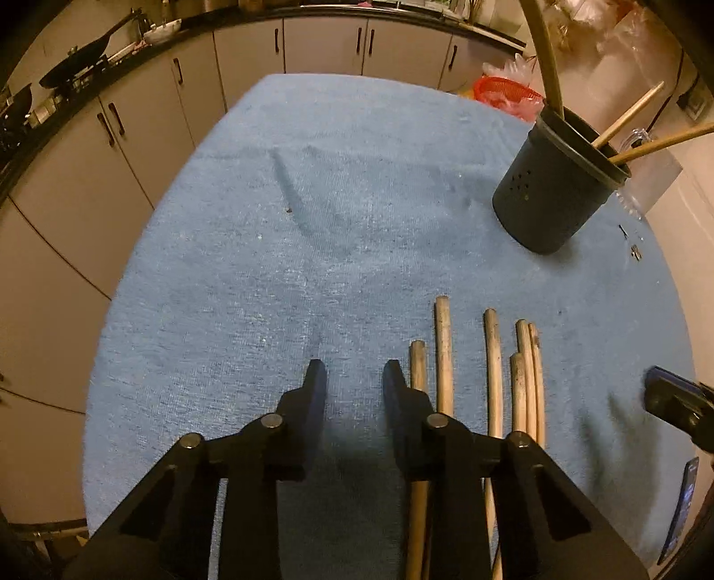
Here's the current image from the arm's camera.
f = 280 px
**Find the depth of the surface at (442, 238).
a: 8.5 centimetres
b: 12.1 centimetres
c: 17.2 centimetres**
c

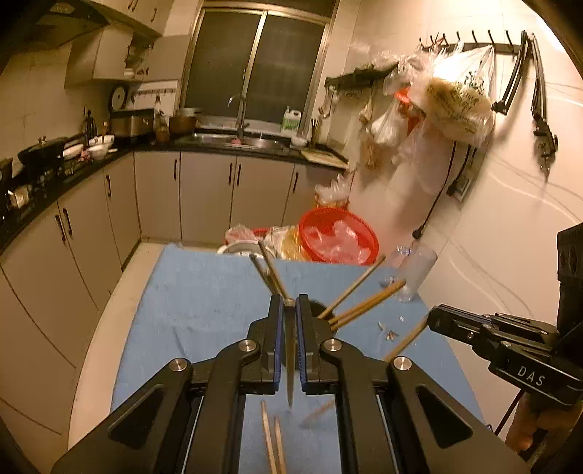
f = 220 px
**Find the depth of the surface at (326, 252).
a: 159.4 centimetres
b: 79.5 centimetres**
b

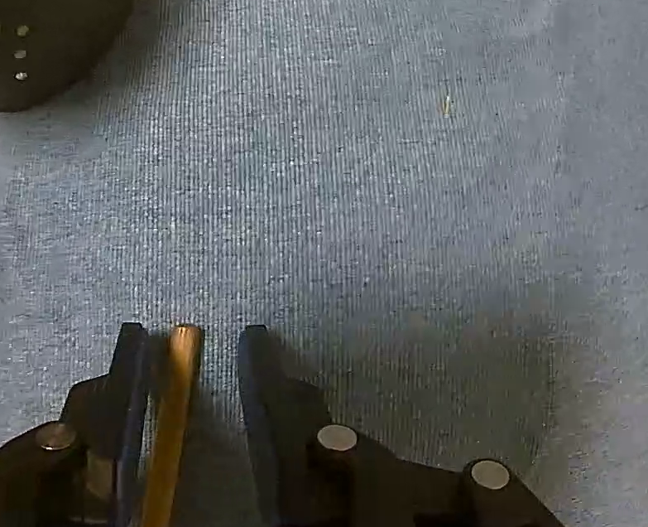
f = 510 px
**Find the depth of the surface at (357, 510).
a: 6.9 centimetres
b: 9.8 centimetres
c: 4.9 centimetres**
a

